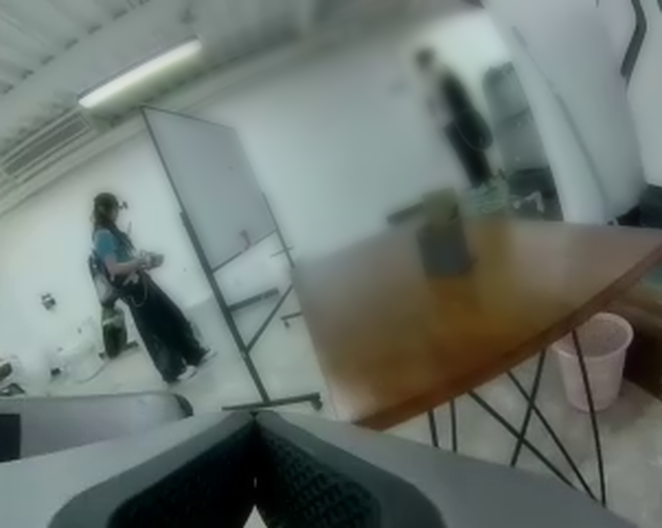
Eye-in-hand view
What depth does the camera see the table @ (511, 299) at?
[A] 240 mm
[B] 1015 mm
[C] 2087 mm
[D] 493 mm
[D]
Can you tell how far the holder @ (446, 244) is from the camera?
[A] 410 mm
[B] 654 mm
[B]
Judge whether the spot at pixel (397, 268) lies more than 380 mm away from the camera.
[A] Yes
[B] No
[A]
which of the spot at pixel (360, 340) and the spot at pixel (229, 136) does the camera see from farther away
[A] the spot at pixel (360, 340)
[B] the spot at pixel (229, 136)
[B]
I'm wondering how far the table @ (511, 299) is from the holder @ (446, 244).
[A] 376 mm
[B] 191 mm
[B]
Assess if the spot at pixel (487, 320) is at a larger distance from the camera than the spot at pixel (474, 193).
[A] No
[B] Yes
[A]
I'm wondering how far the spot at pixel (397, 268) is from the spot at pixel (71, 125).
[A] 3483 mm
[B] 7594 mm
[A]
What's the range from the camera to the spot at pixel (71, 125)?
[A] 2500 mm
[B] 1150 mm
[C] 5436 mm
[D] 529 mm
[A]
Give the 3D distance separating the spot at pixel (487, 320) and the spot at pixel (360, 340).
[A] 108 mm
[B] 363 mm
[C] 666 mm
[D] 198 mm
[D]
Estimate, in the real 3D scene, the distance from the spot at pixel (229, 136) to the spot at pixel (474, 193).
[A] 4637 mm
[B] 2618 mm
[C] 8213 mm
[B]
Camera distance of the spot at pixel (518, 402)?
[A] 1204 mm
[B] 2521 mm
[A]
